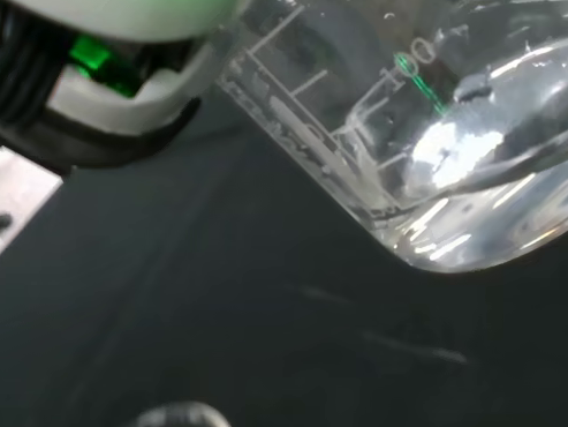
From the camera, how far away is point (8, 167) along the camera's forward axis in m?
1.960

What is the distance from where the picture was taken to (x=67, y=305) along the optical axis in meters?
0.526

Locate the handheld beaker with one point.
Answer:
(456, 109)

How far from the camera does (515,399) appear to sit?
0.280 meters

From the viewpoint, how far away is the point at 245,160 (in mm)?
555

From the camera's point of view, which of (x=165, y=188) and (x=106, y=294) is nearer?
(x=106, y=294)

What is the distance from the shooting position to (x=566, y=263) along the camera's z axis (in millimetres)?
316

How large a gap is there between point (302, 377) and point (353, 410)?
0.038 metres

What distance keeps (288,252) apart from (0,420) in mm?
215

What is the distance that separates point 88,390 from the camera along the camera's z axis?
1.414ft

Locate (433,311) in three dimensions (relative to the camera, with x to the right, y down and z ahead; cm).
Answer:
(7.1, 4.6, 33.5)

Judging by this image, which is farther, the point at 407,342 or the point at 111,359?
the point at 111,359

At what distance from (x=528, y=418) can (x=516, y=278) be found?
2.88 inches

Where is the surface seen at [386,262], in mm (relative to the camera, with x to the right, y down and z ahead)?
(55, 26, 378)

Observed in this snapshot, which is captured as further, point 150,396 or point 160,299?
point 160,299

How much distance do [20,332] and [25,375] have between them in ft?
0.189

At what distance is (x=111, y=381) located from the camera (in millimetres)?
426

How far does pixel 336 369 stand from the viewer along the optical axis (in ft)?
1.111
